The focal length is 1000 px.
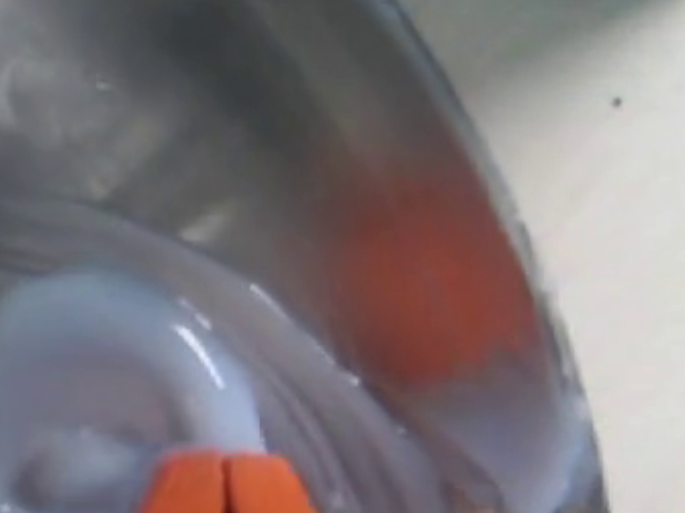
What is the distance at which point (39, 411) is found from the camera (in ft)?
0.37

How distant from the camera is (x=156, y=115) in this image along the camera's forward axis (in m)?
0.12

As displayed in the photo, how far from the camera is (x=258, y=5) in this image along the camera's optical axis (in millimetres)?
117

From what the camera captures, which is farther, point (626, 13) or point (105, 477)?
point (626, 13)

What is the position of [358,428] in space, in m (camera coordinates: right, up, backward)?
(0.002, -0.022, -0.128)

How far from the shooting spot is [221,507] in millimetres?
100

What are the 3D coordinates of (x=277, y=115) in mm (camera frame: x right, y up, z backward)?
(-8, 17, -120)

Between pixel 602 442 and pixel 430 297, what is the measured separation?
0.123 feet

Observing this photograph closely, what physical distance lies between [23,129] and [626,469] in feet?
0.31

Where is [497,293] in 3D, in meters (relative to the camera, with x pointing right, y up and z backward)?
(0.019, -0.005, -0.129)

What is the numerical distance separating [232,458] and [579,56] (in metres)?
0.07

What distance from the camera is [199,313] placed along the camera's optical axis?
120 mm

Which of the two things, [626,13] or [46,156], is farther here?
[626,13]

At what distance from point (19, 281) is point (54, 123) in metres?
0.02

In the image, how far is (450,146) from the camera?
0.13m

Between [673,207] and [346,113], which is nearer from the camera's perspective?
[346,113]

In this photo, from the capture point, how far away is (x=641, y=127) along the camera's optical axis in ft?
0.47

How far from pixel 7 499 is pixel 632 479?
8.6 centimetres

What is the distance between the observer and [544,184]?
0.14 m

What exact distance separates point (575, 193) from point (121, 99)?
63 millimetres

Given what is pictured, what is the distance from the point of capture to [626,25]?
140 millimetres
